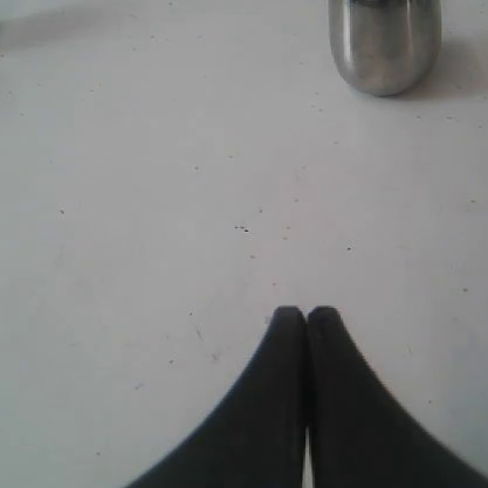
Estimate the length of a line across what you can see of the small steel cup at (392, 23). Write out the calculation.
Actual size ≈ 7.1 cm
Endpoints: (330, 23), (440, 23)
Size in pixels = 440 - 330 = 110 px
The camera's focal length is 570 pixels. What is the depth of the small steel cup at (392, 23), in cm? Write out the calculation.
Distance from the camera = focal length * actual size / size in pixels = 570 * 7.1 / 110 = 36.8 cm
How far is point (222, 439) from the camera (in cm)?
7.1
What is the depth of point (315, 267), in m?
0.294
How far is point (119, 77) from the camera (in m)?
0.475
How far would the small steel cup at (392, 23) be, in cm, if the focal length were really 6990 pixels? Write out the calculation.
Distance from the camera = focal length * actual size / size in pixels = 6990 * 7.1 / 110 = 451.2 cm
